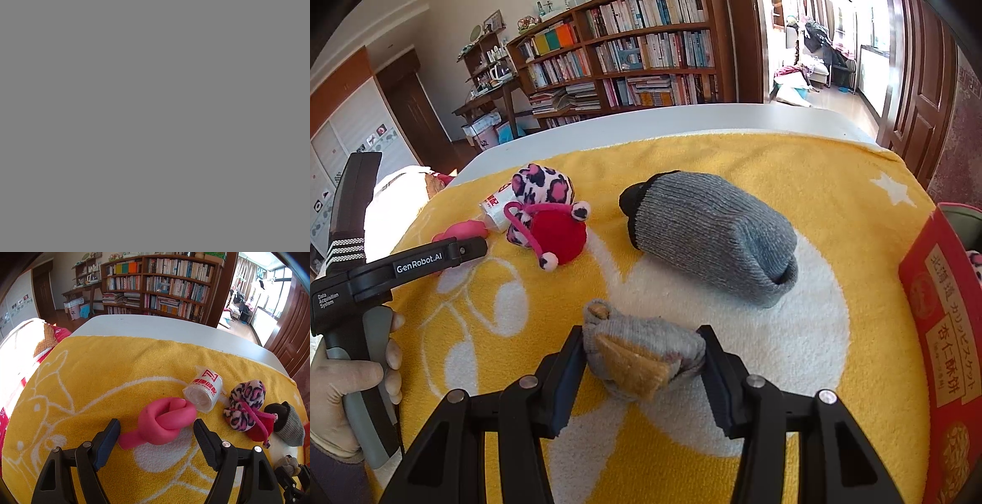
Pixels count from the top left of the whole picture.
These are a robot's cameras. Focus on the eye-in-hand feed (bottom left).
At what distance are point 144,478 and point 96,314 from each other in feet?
8.895

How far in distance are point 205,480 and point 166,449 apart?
0.057m

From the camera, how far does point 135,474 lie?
0.088m

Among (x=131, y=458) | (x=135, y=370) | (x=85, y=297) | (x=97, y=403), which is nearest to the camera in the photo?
(x=131, y=458)

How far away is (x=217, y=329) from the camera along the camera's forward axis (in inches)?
12.72

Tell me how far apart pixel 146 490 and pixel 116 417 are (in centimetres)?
8.4

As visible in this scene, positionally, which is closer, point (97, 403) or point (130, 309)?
point (97, 403)

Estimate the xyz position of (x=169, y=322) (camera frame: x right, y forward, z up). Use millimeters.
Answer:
(36, 305, 192)

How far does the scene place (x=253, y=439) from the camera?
107 millimetres

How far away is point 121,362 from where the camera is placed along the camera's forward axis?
178 mm

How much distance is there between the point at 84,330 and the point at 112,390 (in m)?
0.251

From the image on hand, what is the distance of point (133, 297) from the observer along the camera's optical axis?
47.93 inches

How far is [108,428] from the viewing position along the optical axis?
0.093m

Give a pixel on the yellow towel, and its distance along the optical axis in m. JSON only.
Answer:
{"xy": [97, 372], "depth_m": 0.161}

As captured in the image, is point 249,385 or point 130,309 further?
point 130,309

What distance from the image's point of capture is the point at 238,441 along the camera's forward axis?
114 millimetres

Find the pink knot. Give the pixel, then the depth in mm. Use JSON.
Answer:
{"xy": [165, 422], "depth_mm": 96}

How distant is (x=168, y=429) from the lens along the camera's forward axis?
9.7cm

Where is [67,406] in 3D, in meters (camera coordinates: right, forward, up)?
(-0.118, 0.122, -0.023)

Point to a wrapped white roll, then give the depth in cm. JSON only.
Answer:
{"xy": [203, 393], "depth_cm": 11.4}
